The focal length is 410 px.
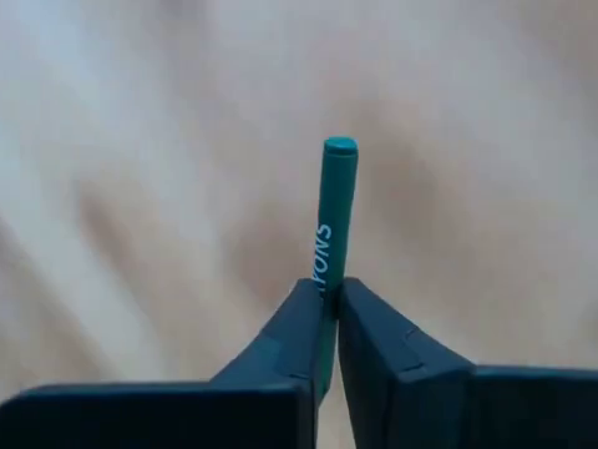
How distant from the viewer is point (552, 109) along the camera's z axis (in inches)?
5.24

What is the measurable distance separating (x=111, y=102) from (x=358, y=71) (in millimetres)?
108

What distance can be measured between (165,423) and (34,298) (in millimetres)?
213

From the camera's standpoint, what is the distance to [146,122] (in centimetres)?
17.3

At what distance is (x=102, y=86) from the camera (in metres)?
0.176

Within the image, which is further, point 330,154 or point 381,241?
point 381,241

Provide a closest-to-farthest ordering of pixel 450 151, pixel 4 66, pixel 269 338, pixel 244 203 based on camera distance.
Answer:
pixel 269 338, pixel 450 151, pixel 244 203, pixel 4 66

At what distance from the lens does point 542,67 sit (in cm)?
13.2

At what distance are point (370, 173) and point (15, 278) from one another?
191 millimetres

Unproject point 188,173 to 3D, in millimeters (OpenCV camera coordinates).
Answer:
(-47, -21, 171)

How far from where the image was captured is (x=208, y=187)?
0.170m

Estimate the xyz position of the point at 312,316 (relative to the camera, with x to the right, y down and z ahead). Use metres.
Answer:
(0.003, 0.018, 0.081)

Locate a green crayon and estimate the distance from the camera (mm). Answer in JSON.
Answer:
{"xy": [335, 205], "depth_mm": 93}

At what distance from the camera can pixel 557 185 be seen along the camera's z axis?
0.446 feet

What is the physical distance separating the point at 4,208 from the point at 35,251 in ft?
0.091

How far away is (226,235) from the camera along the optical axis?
0.561 feet

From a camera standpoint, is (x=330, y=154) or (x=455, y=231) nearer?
(x=330, y=154)

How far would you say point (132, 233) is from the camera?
183 mm
